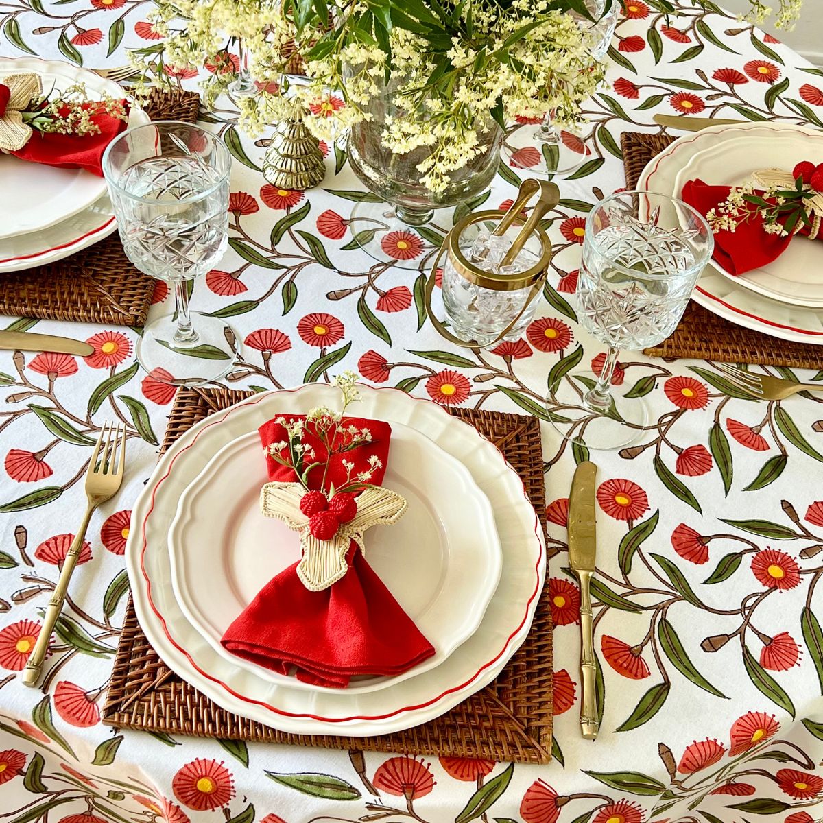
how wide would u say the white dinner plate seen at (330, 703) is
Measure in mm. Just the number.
269

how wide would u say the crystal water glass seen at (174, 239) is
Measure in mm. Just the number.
79

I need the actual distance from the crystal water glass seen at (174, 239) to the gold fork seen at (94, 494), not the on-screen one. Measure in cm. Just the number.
19.0

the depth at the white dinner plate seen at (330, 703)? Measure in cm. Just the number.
80.4

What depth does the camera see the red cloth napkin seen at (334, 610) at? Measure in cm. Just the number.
81.5

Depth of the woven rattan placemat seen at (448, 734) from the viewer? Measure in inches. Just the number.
32.1

